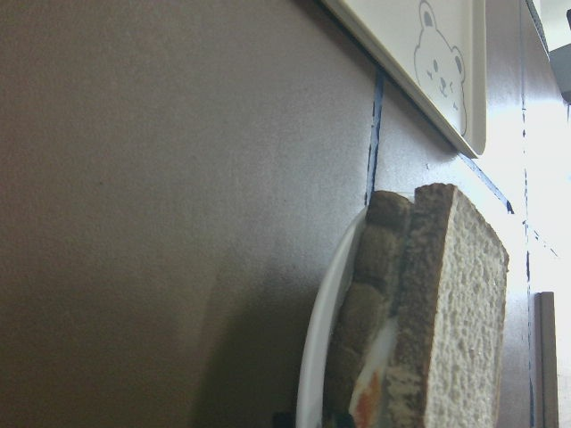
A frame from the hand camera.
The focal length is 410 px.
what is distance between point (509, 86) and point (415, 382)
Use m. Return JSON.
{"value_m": 0.539}
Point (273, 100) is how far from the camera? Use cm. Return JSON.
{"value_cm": 19.2}
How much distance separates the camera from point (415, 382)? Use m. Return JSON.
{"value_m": 0.135}
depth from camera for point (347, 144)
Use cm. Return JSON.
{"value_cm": 23.6}
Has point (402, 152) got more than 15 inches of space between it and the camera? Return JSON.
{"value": false}
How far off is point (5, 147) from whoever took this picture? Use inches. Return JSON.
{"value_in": 4.3}
